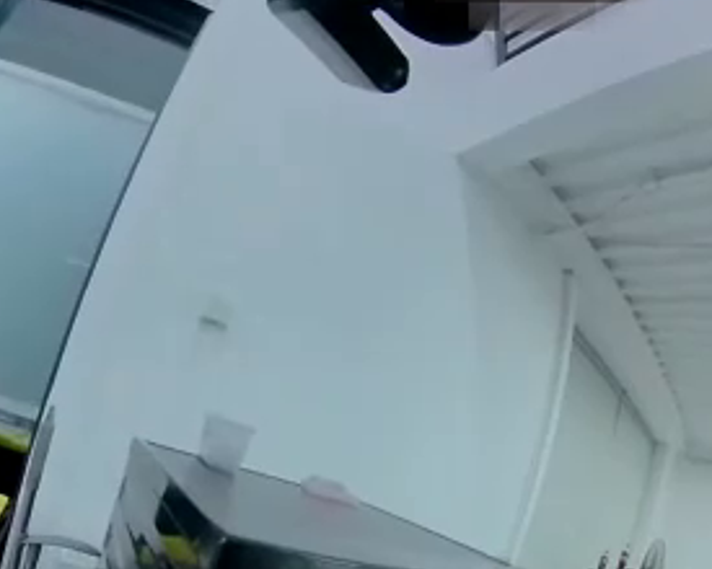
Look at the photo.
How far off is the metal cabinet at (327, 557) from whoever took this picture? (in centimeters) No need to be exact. Roughly 27 centimeters.
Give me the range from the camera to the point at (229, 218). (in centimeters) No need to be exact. Roughly 111 centimeters.
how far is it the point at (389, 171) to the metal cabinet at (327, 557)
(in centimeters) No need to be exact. Roughly 145 centimeters.
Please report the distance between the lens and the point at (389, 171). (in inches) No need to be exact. Roughly 61 inches.
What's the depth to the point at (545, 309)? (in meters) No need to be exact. Roughly 2.19 meters.
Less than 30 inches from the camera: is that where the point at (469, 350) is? No.
